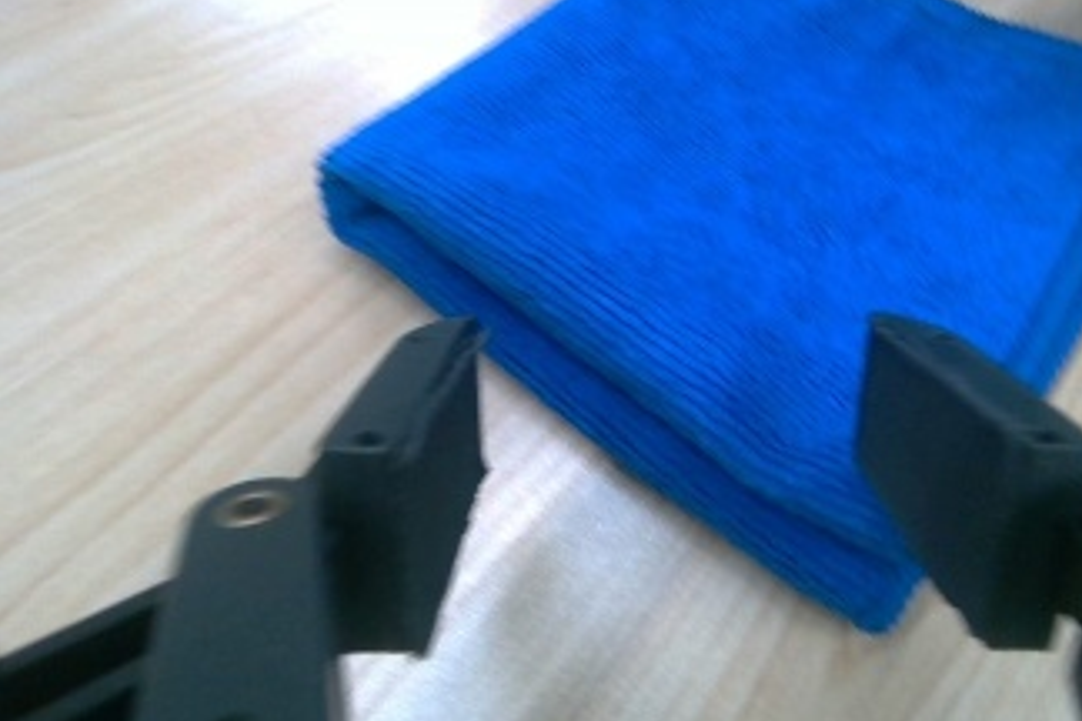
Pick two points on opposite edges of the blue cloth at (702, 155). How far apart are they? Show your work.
True span ≈ 13.8 cm
Endpoints: (517, 32), (1048, 386)
Span in pixels = √((1048 - 517)² + (386 - 32)²) = 638 px
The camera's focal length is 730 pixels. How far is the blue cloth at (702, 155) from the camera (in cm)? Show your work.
Depth = focal length × true span / span in pixels = 730 × 13.8 / 638 = 15.8 cm
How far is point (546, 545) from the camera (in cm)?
13.6
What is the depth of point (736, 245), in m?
0.15
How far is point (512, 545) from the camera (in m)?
0.14
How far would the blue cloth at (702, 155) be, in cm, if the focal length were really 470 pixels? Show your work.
Depth = focal length × true span / span in pixels = 470 × 13.8 / 638 = 10.2 cm
